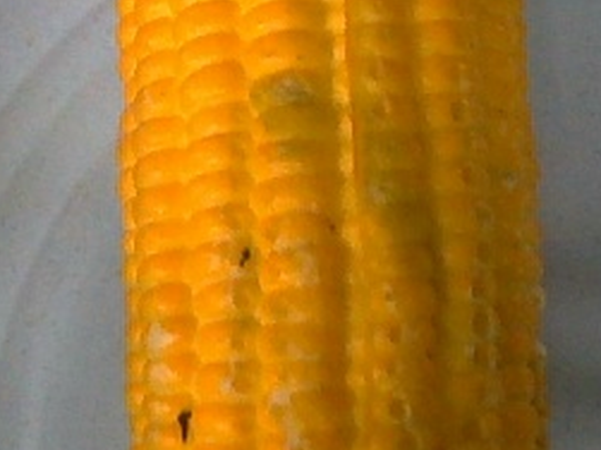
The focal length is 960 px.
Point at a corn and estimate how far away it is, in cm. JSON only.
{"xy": [336, 393], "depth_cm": 8.9}
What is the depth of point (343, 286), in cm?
9.0
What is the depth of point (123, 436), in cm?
13.3
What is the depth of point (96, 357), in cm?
13.4
